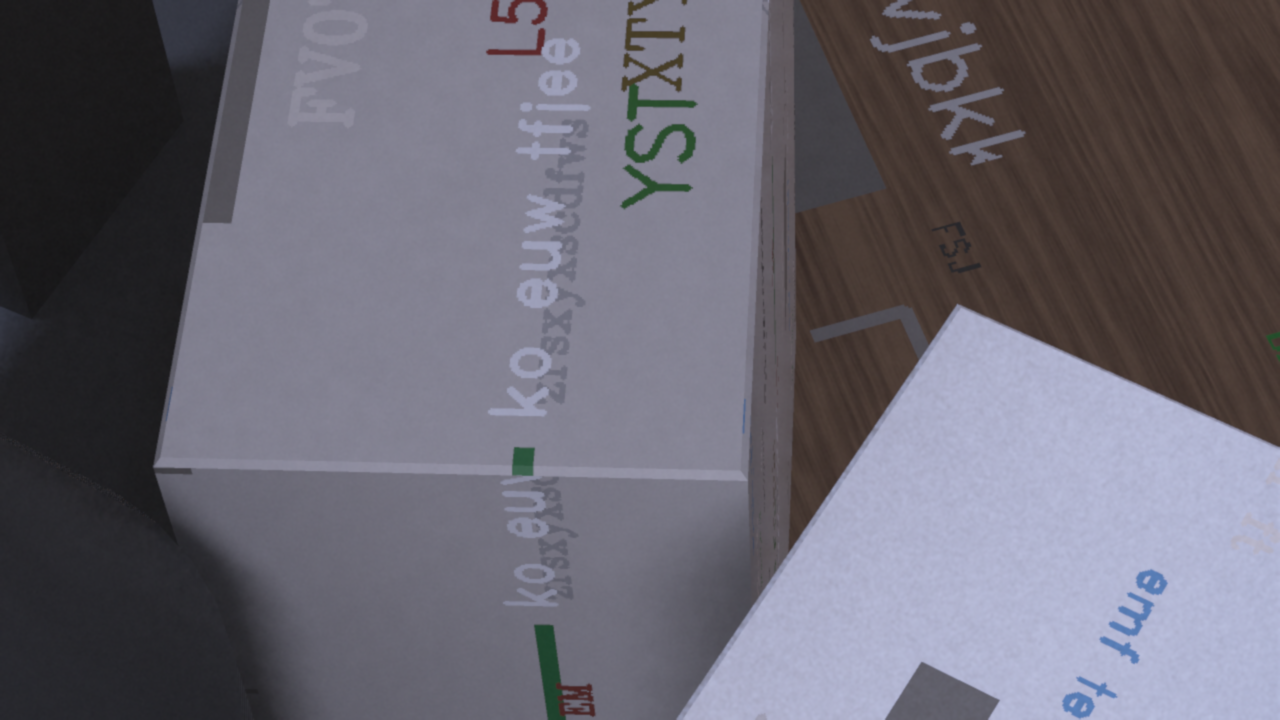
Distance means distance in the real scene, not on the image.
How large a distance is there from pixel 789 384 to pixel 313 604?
189 millimetres

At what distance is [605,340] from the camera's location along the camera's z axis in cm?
34.0

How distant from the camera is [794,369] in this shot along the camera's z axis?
57.3 centimetres

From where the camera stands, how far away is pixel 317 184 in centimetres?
35.6

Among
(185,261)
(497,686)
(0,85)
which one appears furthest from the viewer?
(185,261)

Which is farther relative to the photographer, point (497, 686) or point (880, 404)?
point (880, 404)

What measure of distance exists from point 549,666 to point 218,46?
0.283 m

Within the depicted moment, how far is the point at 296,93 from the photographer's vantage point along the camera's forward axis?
364 millimetres

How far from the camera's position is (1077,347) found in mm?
576

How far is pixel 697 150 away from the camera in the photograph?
0.356 metres

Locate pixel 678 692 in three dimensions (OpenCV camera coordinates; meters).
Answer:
(0.005, 0.041, 0.368)

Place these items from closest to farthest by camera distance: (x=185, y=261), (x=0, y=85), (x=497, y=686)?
(x=497, y=686) → (x=0, y=85) → (x=185, y=261)

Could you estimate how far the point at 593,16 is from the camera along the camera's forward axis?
0.369 metres

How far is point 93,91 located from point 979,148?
17.6 centimetres

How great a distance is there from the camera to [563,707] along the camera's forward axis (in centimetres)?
37.3

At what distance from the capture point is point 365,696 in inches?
14.72

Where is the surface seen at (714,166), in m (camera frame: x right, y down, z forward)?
(0.009, -0.023, 0.355)

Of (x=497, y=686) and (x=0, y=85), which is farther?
(x=0, y=85)

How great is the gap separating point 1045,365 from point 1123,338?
10.35 inches

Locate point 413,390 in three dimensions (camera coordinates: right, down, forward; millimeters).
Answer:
(-25, 3, 338)

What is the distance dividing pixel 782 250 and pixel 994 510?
0.157 metres

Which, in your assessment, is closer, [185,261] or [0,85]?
[0,85]

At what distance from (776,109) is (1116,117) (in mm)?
211
